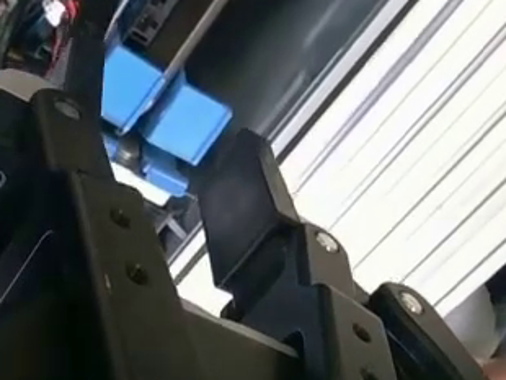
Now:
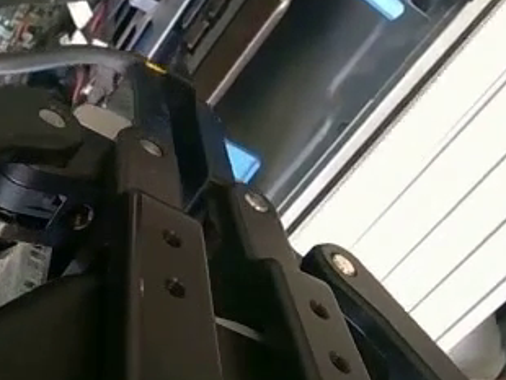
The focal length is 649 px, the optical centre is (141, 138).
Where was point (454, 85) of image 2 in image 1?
[441, 53]
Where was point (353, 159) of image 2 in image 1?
[322, 108]
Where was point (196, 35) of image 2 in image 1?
out of view
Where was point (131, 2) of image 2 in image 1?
out of view
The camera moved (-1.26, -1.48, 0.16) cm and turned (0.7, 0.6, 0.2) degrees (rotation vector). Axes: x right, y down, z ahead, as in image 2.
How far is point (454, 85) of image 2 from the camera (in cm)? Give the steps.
Same point in image 1: (441, 53)
Lens distortion: small
Without the rotation = (441, 53) rotated by (-0.7, -0.6, -0.2) degrees = (432, 60)
Disparity in y = 60 - 85 = -25 px
Pixels from centre = 60 - 138 = -78 px
Depth = (focal length * move down - pixels from centre * move ahead) / disparity = (649 * (-1.48) - (-78) * 0.16) / (-25) = (-960.52 - (-12.48)) / (-25) = -948.04 / (-25) = 37.9 cm
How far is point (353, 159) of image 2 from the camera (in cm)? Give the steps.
Same point in image 1: (322, 108)
Lens distortion: small
Without the rotation = (322, 108) rotated by (-0.7, -0.6, -0.2) degrees = (315, 115)
Disparity in y = 115 - 159 = -44 px
Pixels from centre = 115 - 138 = -23 px
Depth = (focal length * move down - pixels from centre * move ahead) / disparity = (649 * (-1.48) - (-23) * 0.16) / (-44) = (-960.52 - (-3.68)) / (-44) = -956.84 / (-44) = 21.7 cm
